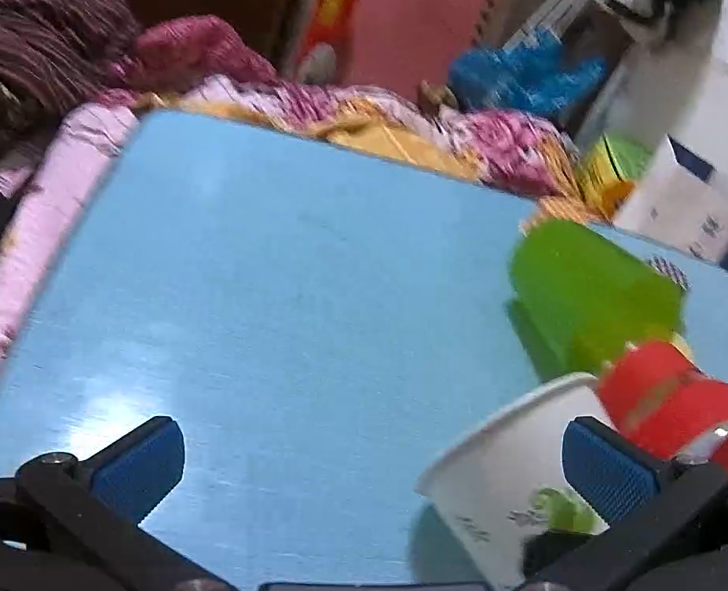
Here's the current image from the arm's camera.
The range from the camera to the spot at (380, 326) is 258mm.
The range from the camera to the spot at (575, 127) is 1447mm.
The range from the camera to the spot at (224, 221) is 281mm.
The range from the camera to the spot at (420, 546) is 177mm.
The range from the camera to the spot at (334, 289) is 267mm.
